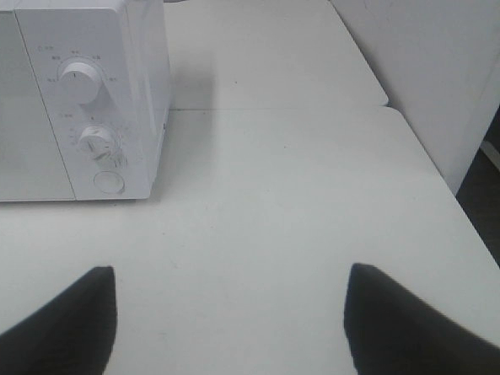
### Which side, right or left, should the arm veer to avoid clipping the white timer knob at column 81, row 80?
right

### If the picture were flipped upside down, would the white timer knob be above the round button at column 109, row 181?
no

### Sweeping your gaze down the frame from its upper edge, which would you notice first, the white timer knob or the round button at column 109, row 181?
the white timer knob

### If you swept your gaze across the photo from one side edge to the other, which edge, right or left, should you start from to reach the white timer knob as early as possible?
left

